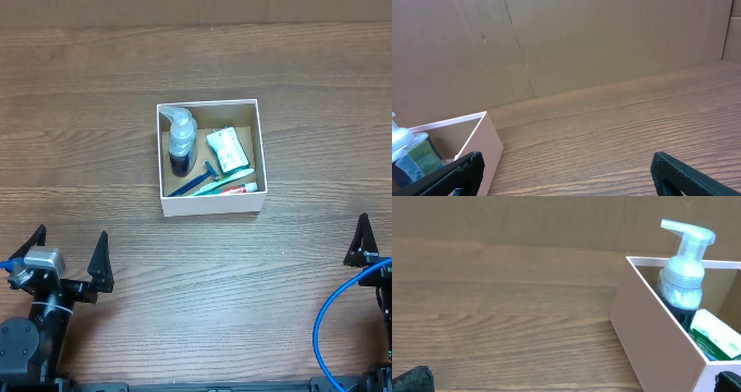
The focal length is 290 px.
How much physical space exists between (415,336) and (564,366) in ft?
0.584

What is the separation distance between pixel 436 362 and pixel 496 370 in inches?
2.53

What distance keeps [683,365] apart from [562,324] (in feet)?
0.615

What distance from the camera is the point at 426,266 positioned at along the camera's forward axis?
48.1 cm

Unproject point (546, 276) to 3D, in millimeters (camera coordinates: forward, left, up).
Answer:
(502, 35, 31)

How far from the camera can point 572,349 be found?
357 millimetres

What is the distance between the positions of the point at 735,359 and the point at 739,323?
0.088 meters

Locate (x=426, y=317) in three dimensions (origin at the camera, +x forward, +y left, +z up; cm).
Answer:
(37.4, 18.1, -3.0)

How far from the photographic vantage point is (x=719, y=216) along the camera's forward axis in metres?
0.632

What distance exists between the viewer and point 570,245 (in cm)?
62.5

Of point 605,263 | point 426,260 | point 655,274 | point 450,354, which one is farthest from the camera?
point 605,263

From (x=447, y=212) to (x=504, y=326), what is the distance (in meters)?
0.304

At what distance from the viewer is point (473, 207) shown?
553mm

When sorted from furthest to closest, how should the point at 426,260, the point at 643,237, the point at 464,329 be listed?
the point at 643,237, the point at 426,260, the point at 464,329

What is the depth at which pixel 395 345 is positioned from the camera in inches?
12.87

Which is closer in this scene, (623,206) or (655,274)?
(655,274)

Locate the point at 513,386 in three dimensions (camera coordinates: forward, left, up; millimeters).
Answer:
(299, 55, -94)

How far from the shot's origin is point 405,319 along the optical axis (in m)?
0.366

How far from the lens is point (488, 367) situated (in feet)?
1.035

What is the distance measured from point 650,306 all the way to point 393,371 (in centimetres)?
27.0

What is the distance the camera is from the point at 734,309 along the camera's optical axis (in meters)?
0.415

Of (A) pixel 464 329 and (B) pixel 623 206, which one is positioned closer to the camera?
(A) pixel 464 329

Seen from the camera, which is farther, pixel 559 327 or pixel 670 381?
pixel 559 327
